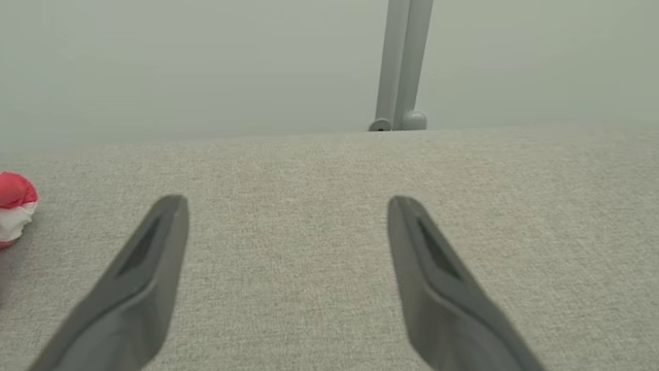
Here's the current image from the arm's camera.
camera-nearest of pixel <277, 183> and pixel <552, 4> = pixel <277, 183>
viewer distance to pixel <224, 164> = 40 cm
depth of pixel <54, 17> = 62 cm
pixel <552, 4> distance from pixel <330, 306> = 66 cm
pixel <527, 220> distance from viewpoint = 36 cm
pixel <330, 306> depth from viewpoint = 27 cm
pixel <358, 258> camera depth = 31 cm
